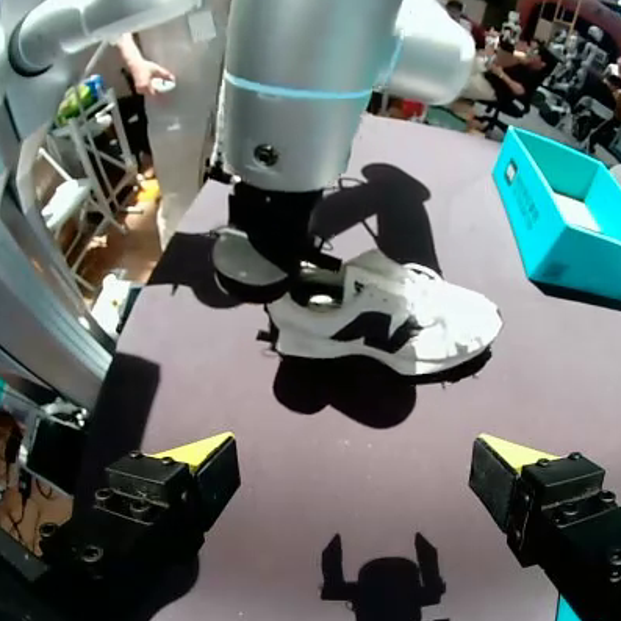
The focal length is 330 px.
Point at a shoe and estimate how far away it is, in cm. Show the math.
Position in the image: (391, 312)
Edges: (377, 358), (393, 262)
Size in the image = sqrt((393 - 377)^2 + (358 - 262)^2) = 97 px
True size ≈ 11.1 cm
Distance from the camera = focal length * true size / size in the image = 330 * 11.1 / 97 = 37.8 cm
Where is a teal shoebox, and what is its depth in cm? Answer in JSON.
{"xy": [582, 236], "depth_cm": 42.7}
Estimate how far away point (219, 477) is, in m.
0.093
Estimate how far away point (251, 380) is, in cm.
39.1
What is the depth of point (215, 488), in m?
0.088
